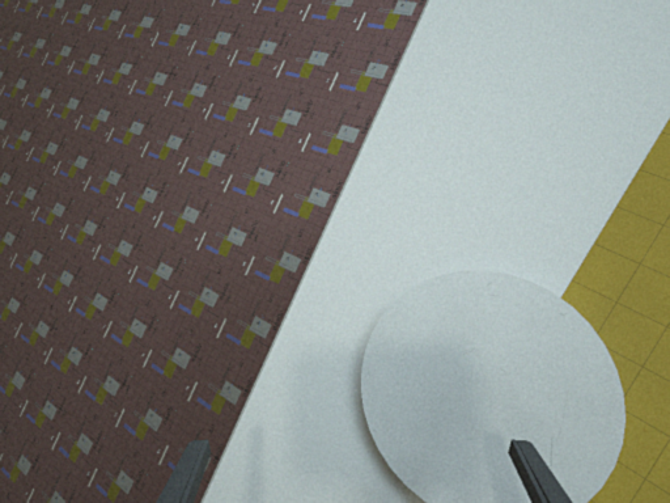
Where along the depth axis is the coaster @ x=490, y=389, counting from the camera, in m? 0.13m
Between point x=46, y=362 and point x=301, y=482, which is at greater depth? Point x=46, y=362
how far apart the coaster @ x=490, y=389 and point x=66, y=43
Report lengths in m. 2.39m
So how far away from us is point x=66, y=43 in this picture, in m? 1.80m
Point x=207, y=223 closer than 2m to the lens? Yep
